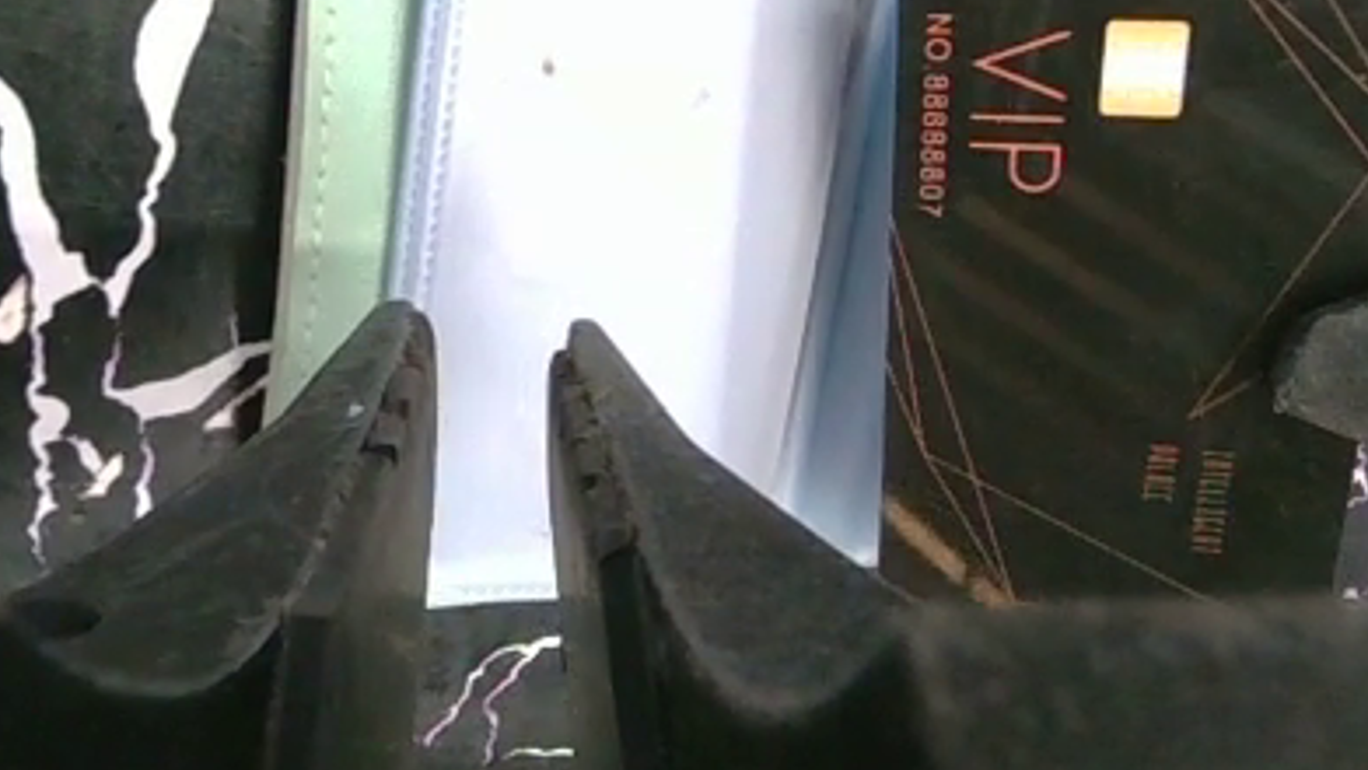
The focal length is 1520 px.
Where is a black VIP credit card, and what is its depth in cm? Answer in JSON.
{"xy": [1149, 120], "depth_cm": 16.6}
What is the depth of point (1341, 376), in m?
0.164
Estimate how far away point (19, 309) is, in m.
0.167
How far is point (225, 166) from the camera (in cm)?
17.1
